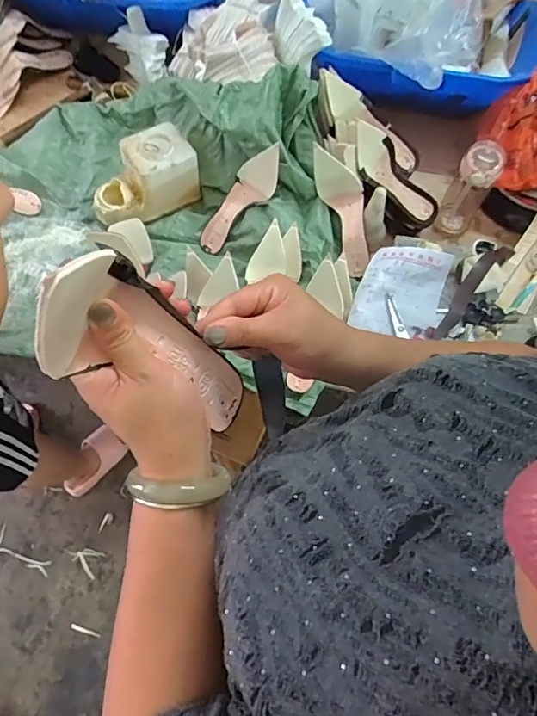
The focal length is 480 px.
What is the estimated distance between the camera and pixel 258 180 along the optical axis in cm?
89.7

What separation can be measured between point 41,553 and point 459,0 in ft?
5.480

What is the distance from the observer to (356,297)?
2.781 ft

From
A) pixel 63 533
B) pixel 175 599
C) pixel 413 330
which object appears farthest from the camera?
pixel 63 533

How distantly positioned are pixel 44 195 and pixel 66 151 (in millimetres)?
105

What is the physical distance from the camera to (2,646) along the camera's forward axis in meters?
1.335

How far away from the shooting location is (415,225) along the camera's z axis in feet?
3.006

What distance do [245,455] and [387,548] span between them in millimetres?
882

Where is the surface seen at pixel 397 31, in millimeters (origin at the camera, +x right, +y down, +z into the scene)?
(256, -650, 953)

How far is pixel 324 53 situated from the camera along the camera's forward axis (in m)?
0.887

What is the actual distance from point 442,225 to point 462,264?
13.6cm

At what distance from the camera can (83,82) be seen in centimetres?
109.6

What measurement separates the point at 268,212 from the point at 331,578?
2.519ft

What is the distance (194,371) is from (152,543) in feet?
0.387

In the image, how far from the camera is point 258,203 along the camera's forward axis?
907 millimetres

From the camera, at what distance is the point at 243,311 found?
14.07 inches

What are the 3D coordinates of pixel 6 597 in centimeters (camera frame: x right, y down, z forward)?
(-75.1, 68.7, 137.3)

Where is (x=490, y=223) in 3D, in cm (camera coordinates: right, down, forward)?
(43.5, -26.4, 94.0)

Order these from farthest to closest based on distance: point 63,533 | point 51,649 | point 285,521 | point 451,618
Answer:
point 63,533 > point 51,649 > point 285,521 > point 451,618

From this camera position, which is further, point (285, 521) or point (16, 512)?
point (16, 512)

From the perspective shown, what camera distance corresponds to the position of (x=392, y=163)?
2.929ft

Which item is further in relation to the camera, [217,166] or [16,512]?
[16,512]

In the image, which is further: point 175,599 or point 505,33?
point 505,33
